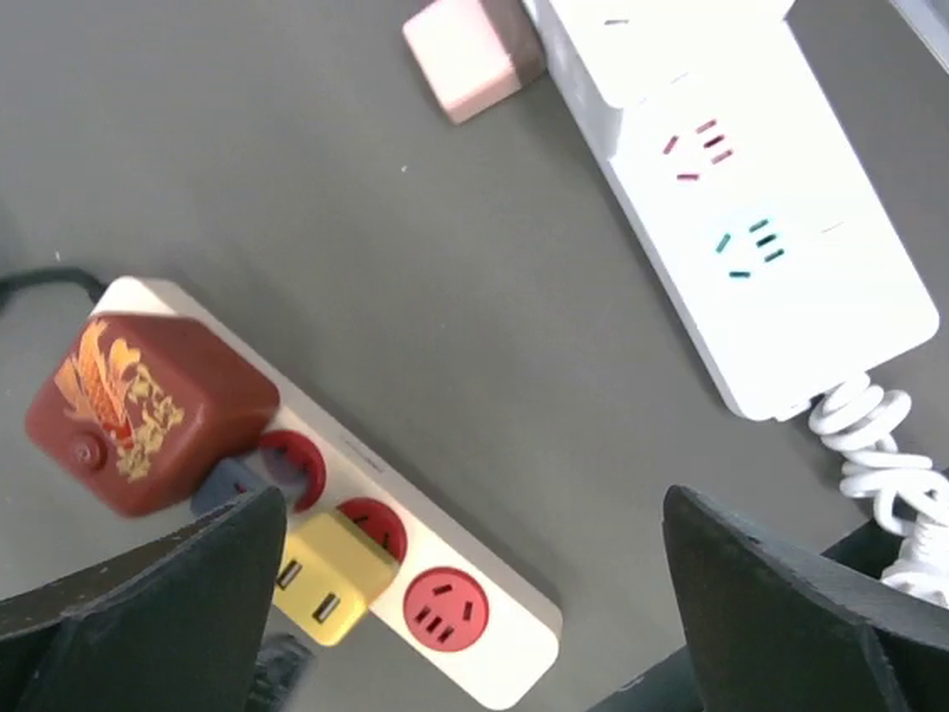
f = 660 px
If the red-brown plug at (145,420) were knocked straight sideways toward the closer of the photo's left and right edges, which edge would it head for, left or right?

Left

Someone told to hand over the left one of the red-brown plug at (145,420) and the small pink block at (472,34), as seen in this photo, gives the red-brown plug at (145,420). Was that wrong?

No

